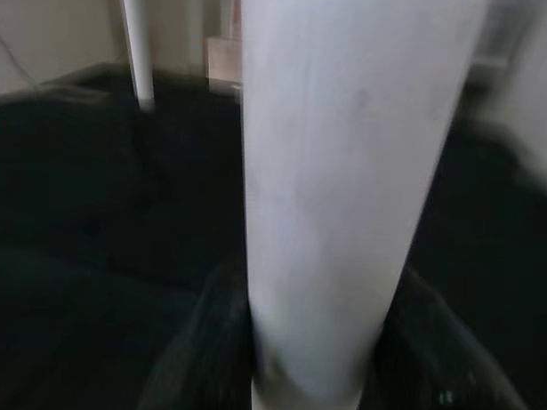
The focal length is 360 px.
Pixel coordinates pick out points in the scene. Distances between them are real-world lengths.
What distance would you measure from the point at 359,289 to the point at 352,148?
2.4 cm

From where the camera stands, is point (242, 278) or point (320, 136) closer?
point (320, 136)

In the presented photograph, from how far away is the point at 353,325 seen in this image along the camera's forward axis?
65 mm

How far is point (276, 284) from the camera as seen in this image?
0.208 ft

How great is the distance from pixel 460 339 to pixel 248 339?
38mm

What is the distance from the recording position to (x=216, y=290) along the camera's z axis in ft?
0.23

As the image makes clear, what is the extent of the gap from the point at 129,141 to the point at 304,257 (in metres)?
0.39

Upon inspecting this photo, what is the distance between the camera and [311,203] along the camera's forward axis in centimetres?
5.5

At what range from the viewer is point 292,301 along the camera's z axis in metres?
0.06

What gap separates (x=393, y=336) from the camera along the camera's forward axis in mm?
67

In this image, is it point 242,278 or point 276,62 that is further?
point 242,278

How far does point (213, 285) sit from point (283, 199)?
0.03m

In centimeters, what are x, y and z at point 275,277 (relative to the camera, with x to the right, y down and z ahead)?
(0.0, 1.3, 6.3)

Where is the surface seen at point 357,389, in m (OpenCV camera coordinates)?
(0.018, 0.040, 0.078)

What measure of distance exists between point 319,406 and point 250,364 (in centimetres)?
1.8

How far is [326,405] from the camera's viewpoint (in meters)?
0.08

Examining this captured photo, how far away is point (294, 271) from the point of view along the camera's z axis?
6.0 centimetres

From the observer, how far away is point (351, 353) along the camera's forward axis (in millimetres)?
69

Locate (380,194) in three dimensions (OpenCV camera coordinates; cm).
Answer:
(1.6, -0.2, 5.5)

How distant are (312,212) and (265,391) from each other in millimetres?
46
